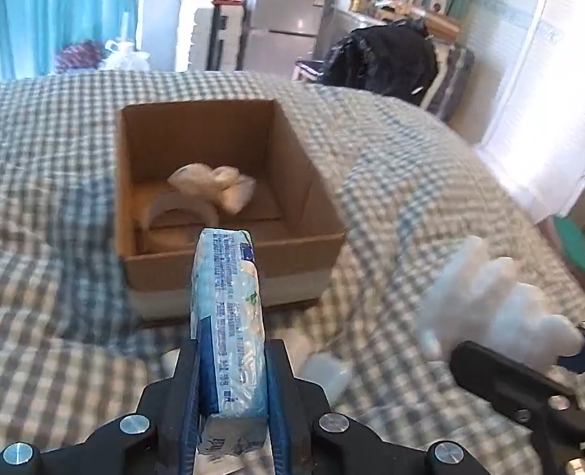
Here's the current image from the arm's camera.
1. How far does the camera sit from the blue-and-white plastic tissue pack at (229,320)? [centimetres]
11.6 centimetres
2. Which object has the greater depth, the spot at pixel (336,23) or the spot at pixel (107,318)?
The spot at pixel (336,23)
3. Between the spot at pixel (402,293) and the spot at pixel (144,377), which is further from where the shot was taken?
The spot at pixel (402,293)
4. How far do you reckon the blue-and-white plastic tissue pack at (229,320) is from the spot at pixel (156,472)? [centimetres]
5.8 centimetres
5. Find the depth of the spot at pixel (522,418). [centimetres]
10.5 centimetres
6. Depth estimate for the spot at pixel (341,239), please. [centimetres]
31.6 centimetres
